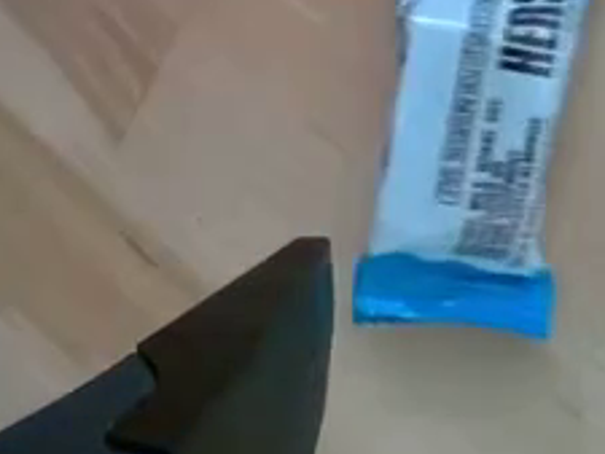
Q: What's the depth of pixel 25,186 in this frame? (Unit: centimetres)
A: Maybe 20.9 cm.
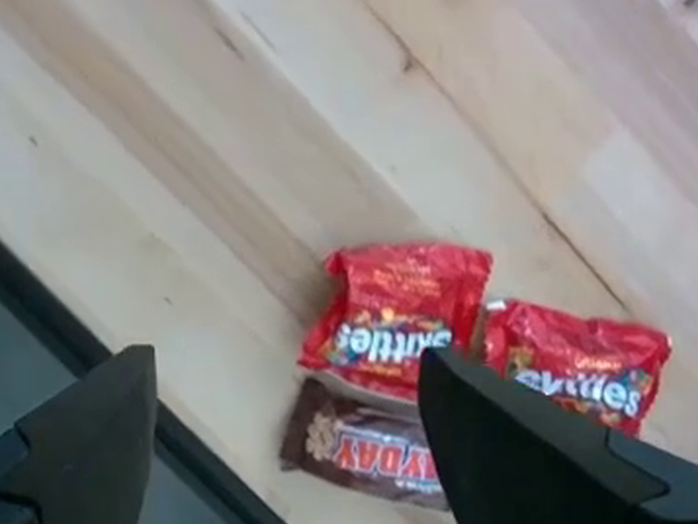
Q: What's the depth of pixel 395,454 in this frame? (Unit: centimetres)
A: Maybe 27.2 cm.
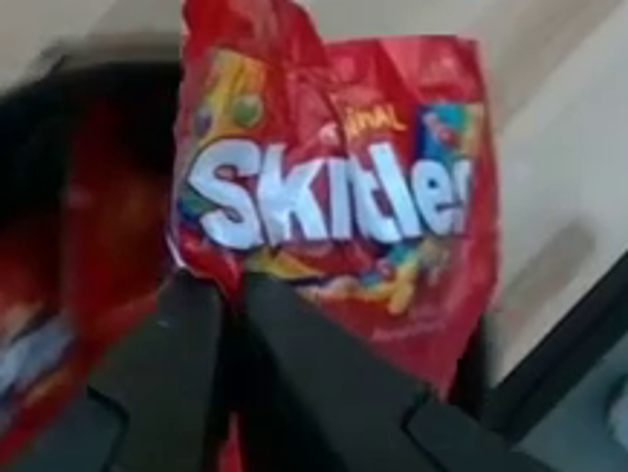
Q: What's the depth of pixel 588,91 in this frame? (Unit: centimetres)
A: Maybe 33.8 cm.
